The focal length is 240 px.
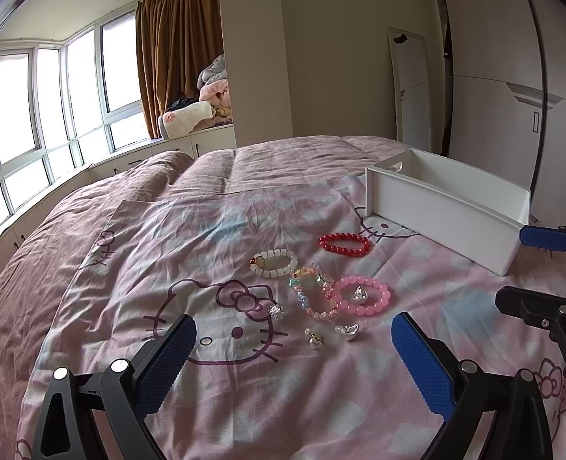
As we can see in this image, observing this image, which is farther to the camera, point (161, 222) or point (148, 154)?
point (148, 154)

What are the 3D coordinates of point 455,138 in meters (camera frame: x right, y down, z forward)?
(1.454, -0.821, 1.578)

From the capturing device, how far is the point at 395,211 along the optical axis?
40.6cm

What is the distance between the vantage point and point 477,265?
0.951 feet

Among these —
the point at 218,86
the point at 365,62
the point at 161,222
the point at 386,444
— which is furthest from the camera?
the point at 218,86

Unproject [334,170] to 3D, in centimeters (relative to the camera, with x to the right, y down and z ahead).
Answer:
(14.1, -16.8, 65.2)

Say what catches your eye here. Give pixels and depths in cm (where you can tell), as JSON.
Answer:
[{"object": "red bead bracelet", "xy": [345, 244]}, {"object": "white bin", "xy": [446, 208], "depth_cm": 30.8}, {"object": "white bead bracelet", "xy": [273, 263]}, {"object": "pink cartoon-cat bedspread", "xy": [226, 410], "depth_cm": 16.9}, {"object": "pink bead bracelet", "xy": [362, 297]}, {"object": "pastel bracelet", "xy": [311, 293]}]

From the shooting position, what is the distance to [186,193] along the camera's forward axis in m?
0.574

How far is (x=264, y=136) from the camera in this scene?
59.72 inches

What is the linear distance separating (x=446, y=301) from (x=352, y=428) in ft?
0.654

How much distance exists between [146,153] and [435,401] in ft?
7.146

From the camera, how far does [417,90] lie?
1539 millimetres

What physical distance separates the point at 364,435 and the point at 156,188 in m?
0.721

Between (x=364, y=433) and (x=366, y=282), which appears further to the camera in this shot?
(x=366, y=282)

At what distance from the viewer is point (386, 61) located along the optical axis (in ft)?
4.571

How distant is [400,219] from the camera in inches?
15.91

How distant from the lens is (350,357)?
225 millimetres

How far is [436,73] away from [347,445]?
2374 millimetres
